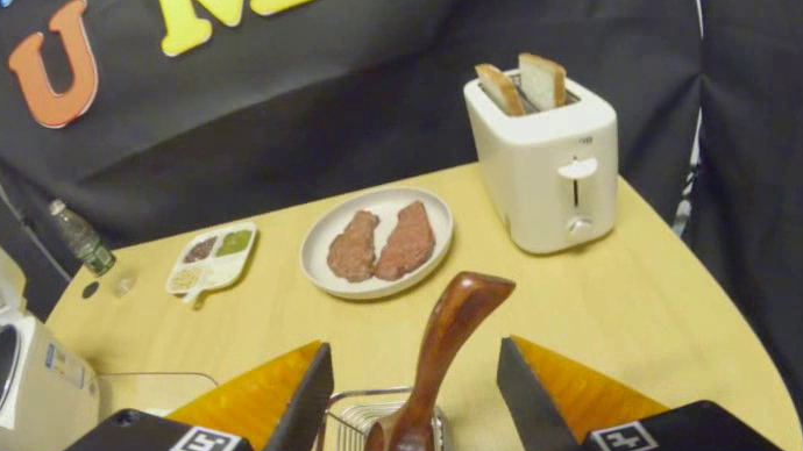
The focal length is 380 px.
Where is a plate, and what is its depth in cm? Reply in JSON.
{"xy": [382, 201], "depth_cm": 55.2}
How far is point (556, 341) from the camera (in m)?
0.291
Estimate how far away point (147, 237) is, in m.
0.779
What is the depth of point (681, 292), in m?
0.279
